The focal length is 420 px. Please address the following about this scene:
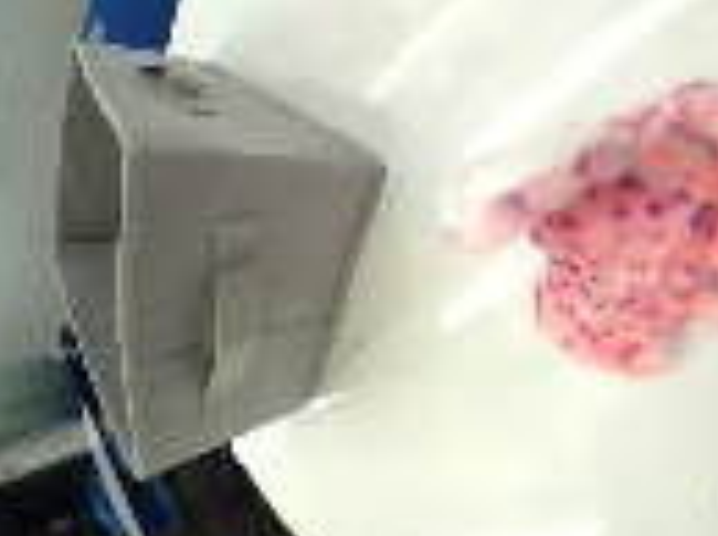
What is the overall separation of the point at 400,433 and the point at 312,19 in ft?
1.097

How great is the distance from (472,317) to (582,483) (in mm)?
119

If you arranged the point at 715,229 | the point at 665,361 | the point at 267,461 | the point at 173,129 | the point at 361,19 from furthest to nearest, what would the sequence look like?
1. the point at 267,461
2. the point at 361,19
3. the point at 173,129
4. the point at 665,361
5. the point at 715,229

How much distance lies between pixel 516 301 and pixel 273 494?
41.0 centimetres

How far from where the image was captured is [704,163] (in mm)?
87

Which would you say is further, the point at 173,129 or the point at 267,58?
the point at 267,58

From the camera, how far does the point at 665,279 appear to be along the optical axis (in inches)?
4.10

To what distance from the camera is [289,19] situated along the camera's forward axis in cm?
34.8

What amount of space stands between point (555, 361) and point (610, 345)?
1.65 inches

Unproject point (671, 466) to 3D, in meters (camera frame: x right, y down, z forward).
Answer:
(0.151, 0.104, 0.157)

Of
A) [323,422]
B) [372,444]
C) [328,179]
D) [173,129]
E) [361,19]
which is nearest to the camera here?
[173,129]

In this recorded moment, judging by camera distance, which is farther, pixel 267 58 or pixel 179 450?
pixel 267 58

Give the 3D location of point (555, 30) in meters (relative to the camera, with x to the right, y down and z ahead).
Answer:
(0.092, -0.126, 0.182)

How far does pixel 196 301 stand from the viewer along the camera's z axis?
0.230m

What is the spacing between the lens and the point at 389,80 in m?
0.269

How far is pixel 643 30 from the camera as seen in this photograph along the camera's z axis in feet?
0.489

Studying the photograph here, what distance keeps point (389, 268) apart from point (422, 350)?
0.060 m

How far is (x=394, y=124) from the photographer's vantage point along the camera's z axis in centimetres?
26.9

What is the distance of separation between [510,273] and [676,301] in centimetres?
11.1

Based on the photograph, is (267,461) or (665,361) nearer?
(665,361)

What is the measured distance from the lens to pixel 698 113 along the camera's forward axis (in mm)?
92

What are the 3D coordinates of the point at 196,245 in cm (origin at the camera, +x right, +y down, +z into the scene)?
(-8.2, -1.1, 21.3)

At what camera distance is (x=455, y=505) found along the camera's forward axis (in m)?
0.269
